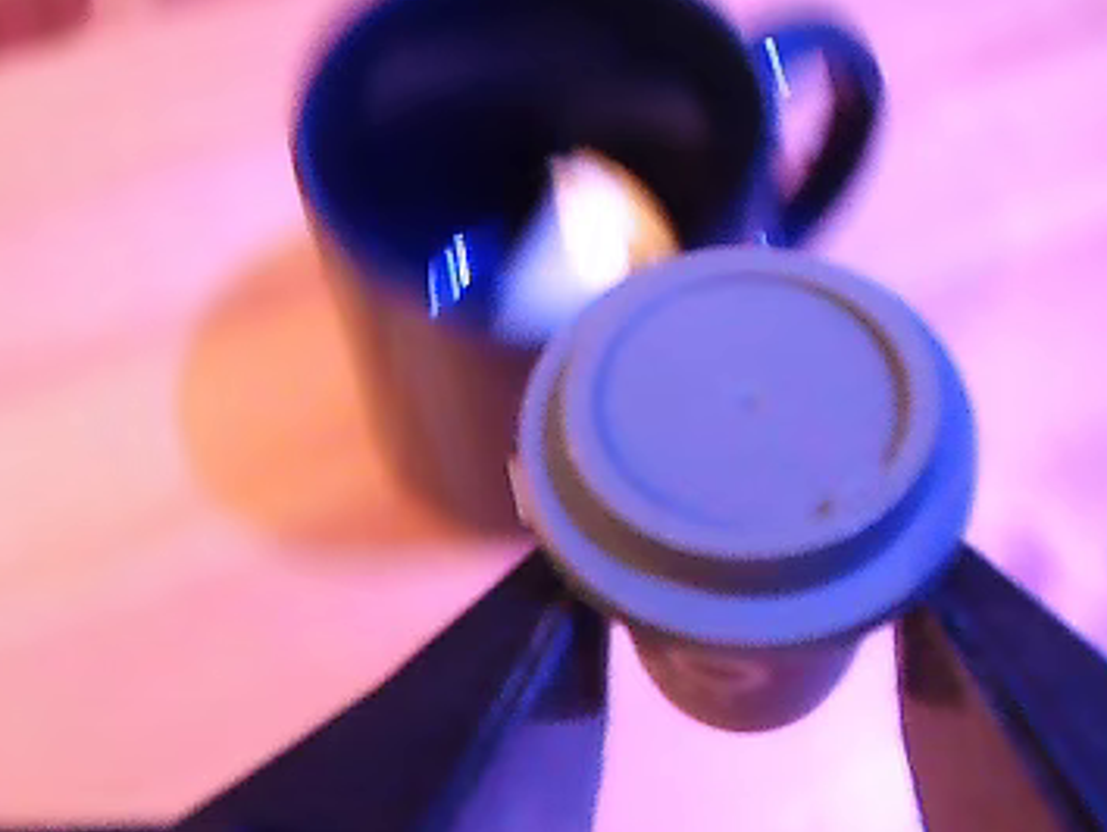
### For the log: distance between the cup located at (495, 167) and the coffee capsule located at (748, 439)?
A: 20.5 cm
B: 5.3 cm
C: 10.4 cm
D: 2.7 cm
A

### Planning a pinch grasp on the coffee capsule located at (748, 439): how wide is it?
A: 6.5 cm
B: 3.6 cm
B

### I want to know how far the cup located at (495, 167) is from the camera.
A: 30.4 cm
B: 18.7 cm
A

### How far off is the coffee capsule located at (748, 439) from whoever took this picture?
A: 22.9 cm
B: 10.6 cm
B

